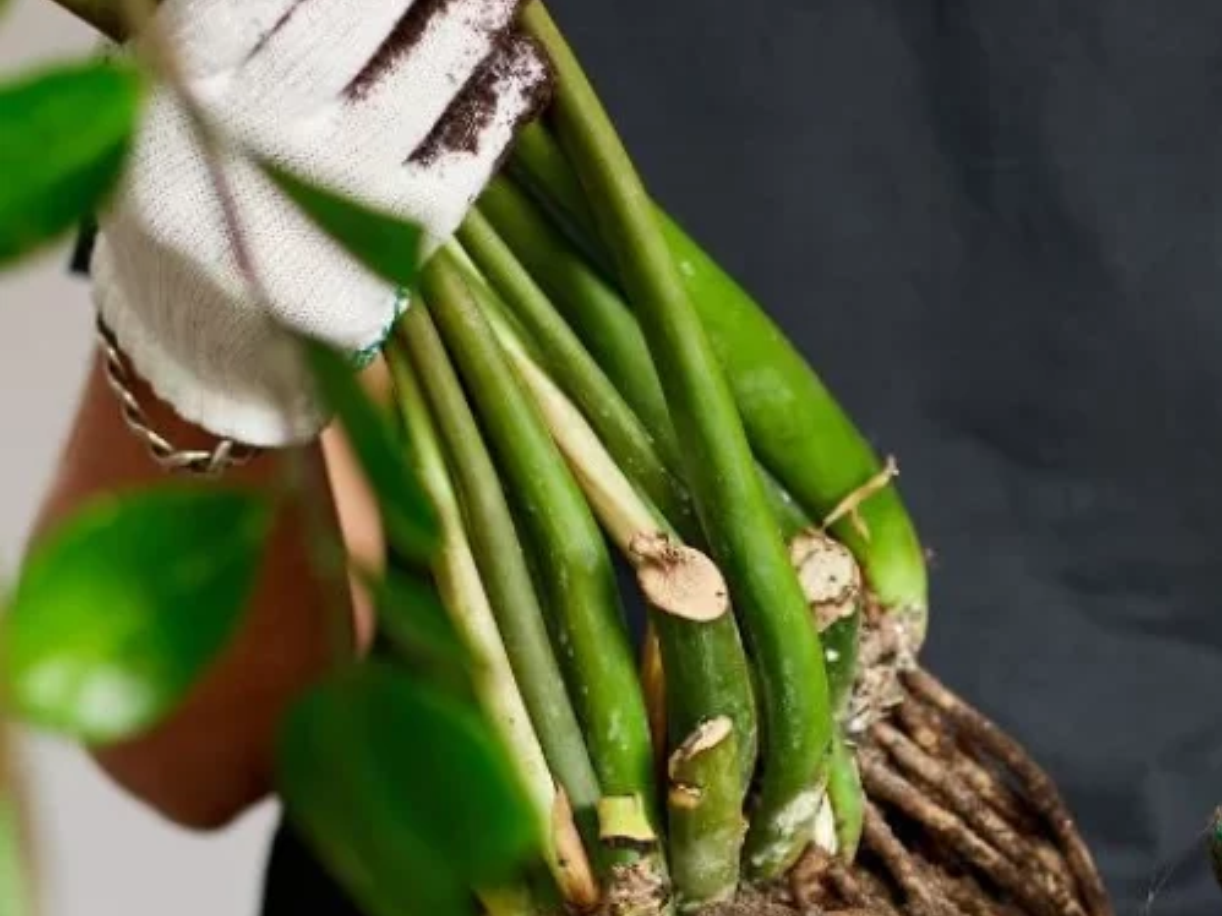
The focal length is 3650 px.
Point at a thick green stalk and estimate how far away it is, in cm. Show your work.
Location: (708, 473)
Opposite edges: (532, 3), (797, 855)
Size in the image = sqrt((797 - 532)**2 + (855 - 3)**2) = 892 px
Real size ~ 25.5 cm
Distance = focal length * real size / size in the image = 3650 * 25.5 / 892 = 104.3 cm
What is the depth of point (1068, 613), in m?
1.379
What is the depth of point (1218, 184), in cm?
137.3
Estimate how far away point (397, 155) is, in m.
1.006
